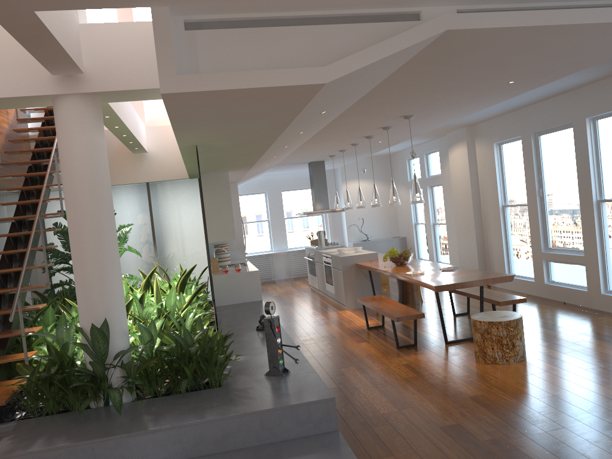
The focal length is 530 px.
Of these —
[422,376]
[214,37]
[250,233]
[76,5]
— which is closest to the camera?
[76,5]

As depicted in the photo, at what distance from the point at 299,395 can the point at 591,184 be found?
4791mm

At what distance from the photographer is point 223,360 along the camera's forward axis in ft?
12.8

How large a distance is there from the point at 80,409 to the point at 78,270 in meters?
0.94

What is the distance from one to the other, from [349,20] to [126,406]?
2941 mm

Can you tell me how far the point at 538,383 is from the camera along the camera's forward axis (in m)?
4.29

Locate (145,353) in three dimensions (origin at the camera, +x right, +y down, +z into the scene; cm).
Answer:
(-127, 98, 420)

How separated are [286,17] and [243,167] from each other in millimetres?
4304

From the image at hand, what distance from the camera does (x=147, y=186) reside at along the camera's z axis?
799 centimetres

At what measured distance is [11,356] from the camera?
422 centimetres

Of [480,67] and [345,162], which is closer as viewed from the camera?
[480,67]

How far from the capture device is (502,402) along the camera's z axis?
13.1 feet

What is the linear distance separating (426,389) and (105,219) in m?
2.88

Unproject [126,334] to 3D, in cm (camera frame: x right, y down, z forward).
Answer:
(-132, 77, 389)

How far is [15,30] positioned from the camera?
9.23 feet

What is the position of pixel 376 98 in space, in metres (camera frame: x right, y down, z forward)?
(0.63, -1.18, 4.78)

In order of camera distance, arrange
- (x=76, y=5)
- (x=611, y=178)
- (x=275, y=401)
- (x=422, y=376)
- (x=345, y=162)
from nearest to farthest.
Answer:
(x=76, y=5), (x=275, y=401), (x=422, y=376), (x=611, y=178), (x=345, y=162)

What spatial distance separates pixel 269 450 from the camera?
3.25m

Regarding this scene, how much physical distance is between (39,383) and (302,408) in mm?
1780

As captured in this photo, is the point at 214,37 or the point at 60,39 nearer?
the point at 214,37

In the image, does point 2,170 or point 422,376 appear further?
point 2,170

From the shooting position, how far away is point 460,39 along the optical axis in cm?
322

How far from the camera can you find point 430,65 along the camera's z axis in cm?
378
